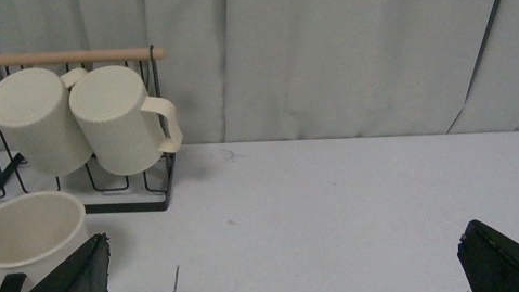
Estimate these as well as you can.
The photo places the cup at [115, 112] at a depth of 16.2 inches.
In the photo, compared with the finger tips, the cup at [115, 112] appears higher.
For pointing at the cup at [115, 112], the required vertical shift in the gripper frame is down.
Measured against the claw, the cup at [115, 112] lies left.
